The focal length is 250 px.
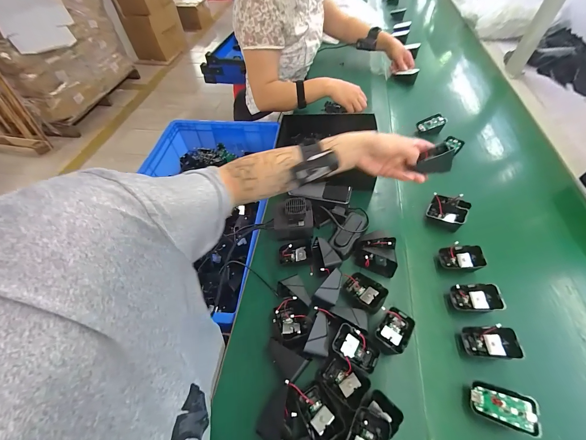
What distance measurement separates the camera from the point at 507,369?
38.5cm

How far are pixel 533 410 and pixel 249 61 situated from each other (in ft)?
3.01

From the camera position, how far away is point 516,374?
0.38 metres

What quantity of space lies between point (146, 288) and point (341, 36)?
1.18m

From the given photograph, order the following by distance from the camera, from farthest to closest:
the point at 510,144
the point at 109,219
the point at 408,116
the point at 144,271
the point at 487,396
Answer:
the point at 510,144
the point at 408,116
the point at 487,396
the point at 144,271
the point at 109,219

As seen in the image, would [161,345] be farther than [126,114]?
No

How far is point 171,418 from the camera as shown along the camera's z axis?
21.4 cm

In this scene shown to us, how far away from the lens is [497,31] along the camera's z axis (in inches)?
41.35

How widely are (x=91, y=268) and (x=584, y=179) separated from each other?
902mm

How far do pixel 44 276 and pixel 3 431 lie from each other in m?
0.08

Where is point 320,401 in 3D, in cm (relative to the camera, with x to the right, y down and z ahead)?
(3.9, 25.5, 35.5)

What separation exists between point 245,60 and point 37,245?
744 mm

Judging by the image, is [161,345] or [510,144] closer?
[161,345]

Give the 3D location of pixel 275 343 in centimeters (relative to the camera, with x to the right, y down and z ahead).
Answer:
(-2.7, 18.8, 38.4)

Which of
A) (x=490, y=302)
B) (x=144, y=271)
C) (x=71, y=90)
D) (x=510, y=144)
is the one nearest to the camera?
(x=144, y=271)

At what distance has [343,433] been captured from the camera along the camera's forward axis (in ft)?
1.02

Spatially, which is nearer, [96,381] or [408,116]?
[96,381]

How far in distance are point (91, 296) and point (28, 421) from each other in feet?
0.22

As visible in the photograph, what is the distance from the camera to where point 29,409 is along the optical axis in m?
0.13

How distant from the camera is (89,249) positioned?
0.574ft

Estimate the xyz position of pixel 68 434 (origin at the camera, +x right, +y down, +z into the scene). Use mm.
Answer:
(-131, 125, 147)

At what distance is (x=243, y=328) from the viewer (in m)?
0.42

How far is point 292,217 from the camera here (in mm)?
501
